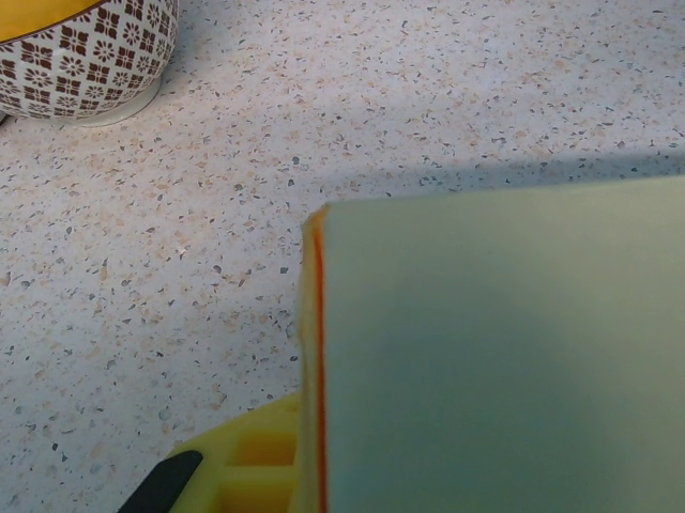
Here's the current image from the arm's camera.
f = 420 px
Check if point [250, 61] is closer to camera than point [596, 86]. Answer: no
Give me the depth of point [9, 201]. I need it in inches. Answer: 7.2 inches
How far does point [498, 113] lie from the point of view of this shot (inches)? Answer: 7.1 inches
